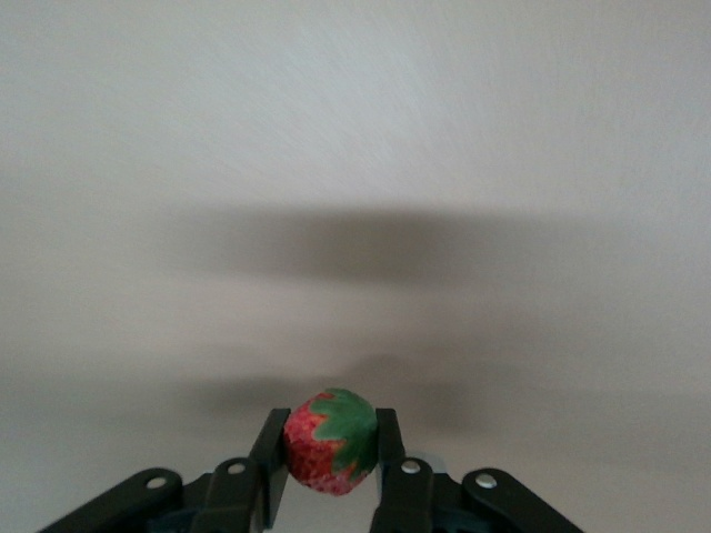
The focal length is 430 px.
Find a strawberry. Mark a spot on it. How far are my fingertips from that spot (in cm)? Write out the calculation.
Where the fingertips would meet: pixel (331, 434), depth: about 16.4 cm
Strawberry: pixel (331, 432), depth: about 13.4 cm
Ahead = object depth - fingertip depth = 13.4 - 16.4 = -3.0 cm
Right of the fingertips: about 0.2 cm
Down from the fingertips: about -1.2 cm
Straight-line distance = sqrt(ahead^2 + right^2 + down^2) = sqrt((-3.0)^2 + 0.2^2 + (-1.2)^2) = 3.2 cm
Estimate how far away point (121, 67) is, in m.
0.169
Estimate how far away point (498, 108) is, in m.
0.169
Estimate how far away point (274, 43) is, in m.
0.166
